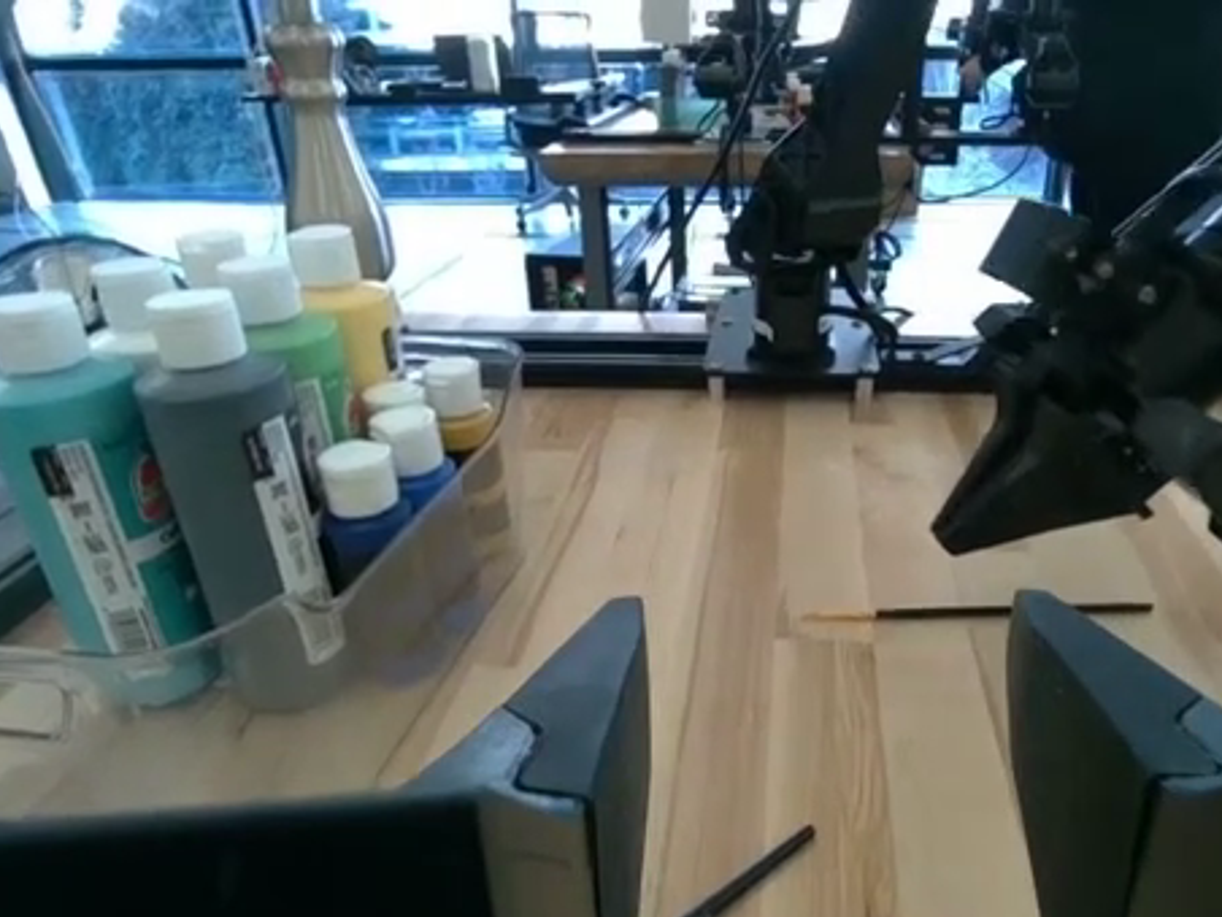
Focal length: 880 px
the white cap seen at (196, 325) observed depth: 29.7 centimeters.
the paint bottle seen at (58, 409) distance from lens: 29.5 centimeters.
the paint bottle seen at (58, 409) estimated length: 13.8 centimeters.
